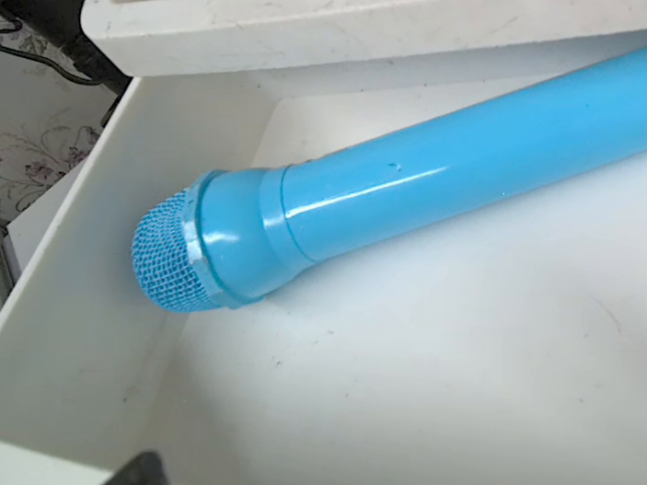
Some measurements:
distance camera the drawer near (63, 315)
~0.244m
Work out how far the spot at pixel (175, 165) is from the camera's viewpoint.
~0.266m
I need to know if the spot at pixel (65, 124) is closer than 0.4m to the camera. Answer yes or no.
No
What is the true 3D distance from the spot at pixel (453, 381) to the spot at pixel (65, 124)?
~0.676m
